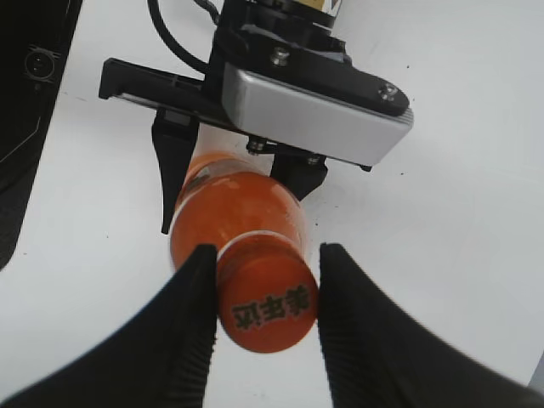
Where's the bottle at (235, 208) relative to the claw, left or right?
Left.
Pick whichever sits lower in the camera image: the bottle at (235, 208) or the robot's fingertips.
The robot's fingertips.
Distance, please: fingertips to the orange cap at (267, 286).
5 mm.
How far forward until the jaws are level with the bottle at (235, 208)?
53 mm.
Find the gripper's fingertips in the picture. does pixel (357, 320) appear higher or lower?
Lower.
